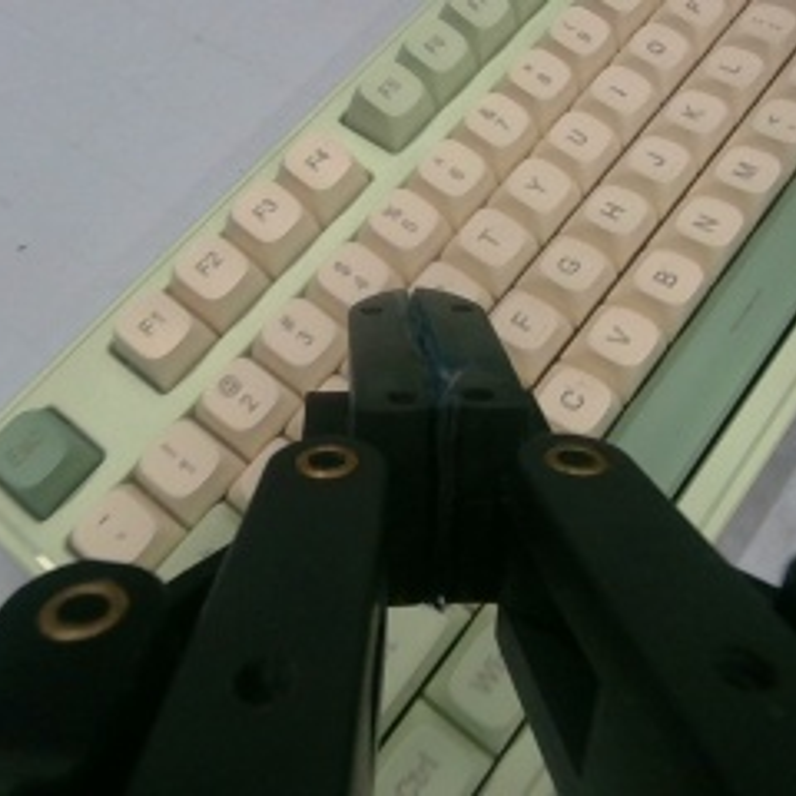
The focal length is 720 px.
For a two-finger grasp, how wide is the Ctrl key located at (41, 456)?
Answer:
Somewhere near 1.9 centimetres.
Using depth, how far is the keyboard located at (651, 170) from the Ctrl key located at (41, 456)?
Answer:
roughly 15.5 centimetres
